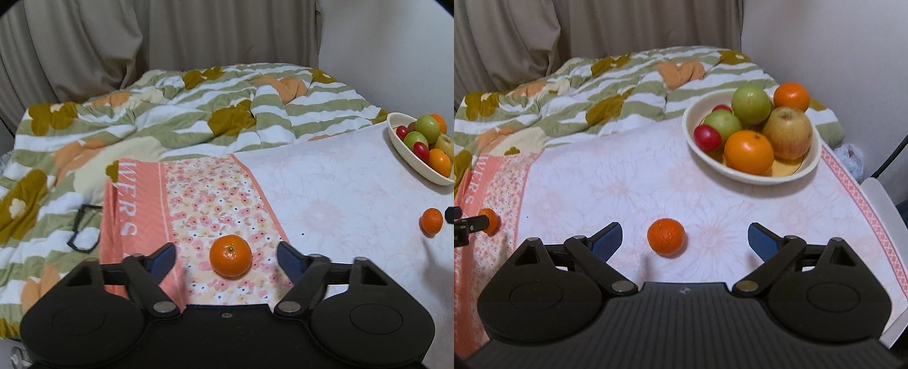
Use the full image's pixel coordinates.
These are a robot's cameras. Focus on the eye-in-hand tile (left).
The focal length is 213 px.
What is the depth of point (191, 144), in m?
0.601
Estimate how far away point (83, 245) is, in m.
0.421
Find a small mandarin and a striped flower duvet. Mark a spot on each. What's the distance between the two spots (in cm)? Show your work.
Small mandarin: pixel (230, 258), depth ~ 17.1 cm
Striped flower duvet: pixel (198, 113), depth ~ 67.5 cm
Gap across the image ~ 34.9 cm
Depth gap = 67.5 - 17.1 = 50.4 cm
Total distance = sqrt(gap across the image**2 + depth gap**2) = sqrt(34.9**2 + 50.4**2) = 61.3 cm
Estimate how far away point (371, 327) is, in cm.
4.3
